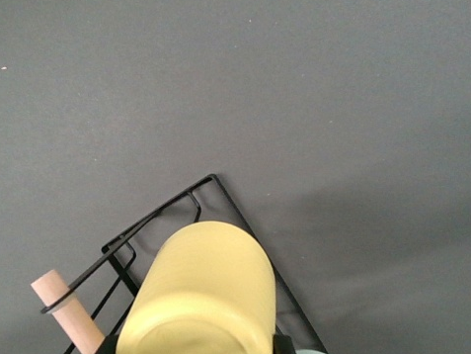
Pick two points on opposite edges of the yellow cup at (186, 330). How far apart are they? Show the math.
Actual span ≈ 5.5 cm
Edge pixels: (123, 325), (273, 337)
Span in pixels = √((273 - 123)² + (337 - 325)²) = 150 px
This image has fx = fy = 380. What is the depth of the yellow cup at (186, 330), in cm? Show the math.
Distance from the camera = focal length · actual span / span in pixels = 380 · 5.5 / 150 = 13.9 cm
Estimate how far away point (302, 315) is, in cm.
35.9
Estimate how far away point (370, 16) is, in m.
0.288
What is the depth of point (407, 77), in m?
0.296
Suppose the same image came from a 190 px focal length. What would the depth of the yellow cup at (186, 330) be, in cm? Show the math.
Distance from the camera = focal length · actual span / span in pixels = 190 · 5.5 / 150 = 7.0 cm
